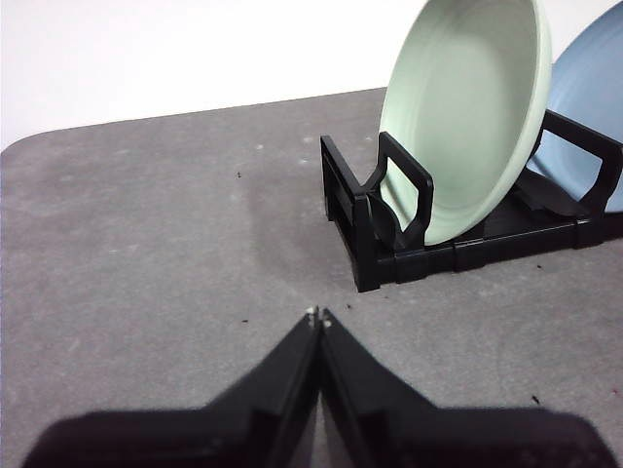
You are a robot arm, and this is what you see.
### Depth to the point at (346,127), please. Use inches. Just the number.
24

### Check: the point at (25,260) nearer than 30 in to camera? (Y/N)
Y

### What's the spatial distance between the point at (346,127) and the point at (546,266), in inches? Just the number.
14

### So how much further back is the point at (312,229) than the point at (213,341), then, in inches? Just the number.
4

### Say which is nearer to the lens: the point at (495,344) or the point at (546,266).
point at (495,344)

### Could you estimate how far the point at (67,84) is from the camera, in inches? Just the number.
27

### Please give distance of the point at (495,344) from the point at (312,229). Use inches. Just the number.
7

